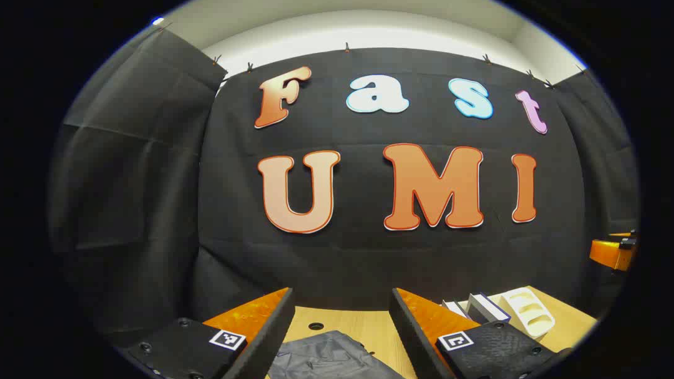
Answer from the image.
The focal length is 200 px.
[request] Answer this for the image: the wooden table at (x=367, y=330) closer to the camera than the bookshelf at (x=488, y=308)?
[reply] no
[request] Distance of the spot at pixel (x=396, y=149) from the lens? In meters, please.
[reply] around 0.663 m
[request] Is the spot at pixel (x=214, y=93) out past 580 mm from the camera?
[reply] yes
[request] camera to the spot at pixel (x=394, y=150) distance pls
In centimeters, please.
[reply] around 66.4 cm
